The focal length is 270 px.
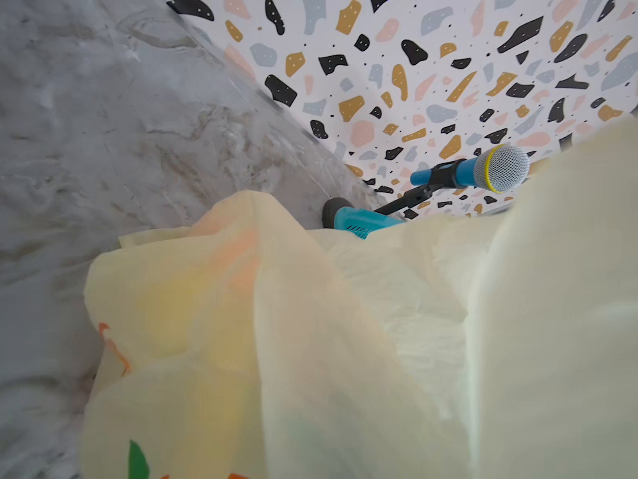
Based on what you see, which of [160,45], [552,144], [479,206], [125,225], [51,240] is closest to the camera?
[51,240]

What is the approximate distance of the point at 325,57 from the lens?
1.412ft

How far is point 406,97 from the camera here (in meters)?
0.49

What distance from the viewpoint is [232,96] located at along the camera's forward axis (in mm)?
382

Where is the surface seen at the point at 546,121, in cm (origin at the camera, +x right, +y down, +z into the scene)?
(46.4, -22.3, 52.7)

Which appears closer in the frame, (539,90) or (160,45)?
(160,45)

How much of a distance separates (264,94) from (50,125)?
299 mm

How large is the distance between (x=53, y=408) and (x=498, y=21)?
62.1 cm

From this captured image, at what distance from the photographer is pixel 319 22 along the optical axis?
391mm

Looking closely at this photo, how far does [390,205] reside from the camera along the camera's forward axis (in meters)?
0.42

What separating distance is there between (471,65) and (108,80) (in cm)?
49.6

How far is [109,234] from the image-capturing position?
0.23 metres

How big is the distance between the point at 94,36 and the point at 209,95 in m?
0.11

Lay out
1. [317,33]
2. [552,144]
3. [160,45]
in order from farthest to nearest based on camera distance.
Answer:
1. [552,144]
2. [317,33]
3. [160,45]

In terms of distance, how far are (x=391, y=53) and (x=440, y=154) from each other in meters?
0.26

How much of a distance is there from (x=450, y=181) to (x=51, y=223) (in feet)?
1.34

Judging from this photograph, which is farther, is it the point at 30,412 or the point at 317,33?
the point at 317,33

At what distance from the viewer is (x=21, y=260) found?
18.7 centimetres

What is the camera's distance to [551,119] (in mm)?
524

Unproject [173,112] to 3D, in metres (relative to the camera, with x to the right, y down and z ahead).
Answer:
(-0.156, -0.127, 0.307)

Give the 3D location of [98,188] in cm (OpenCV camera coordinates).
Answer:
(-17.8, -3.8, 23.2)

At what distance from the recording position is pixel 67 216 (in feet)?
0.69

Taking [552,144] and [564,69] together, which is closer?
[564,69]
